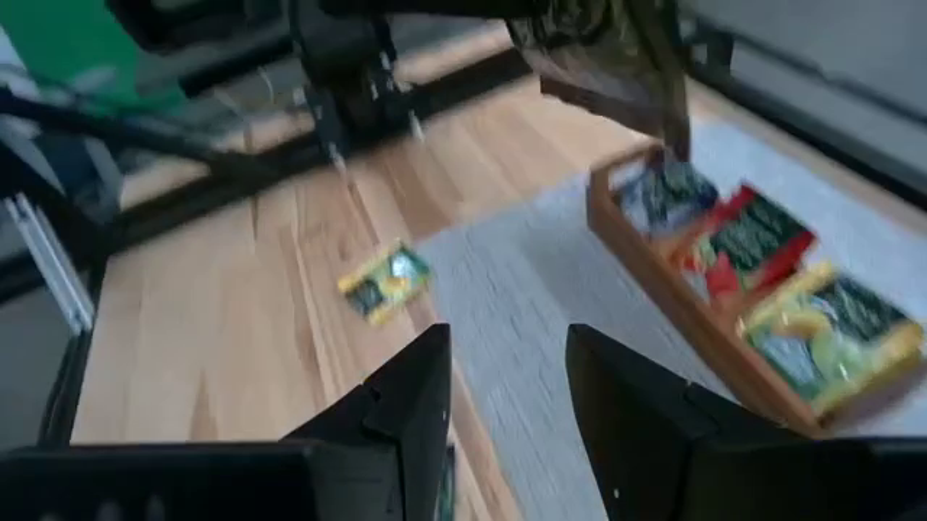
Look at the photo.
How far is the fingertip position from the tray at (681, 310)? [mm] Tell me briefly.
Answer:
The tray at (681, 310) is located 270mm from the end effector's fingertips.
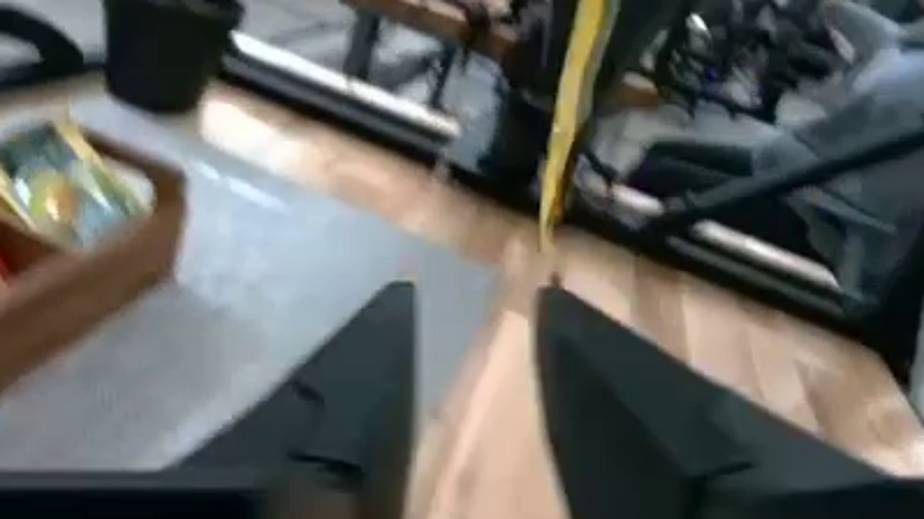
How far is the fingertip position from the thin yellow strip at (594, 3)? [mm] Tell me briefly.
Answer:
The thin yellow strip at (594, 3) is located 61mm from the end effector's fingertips.
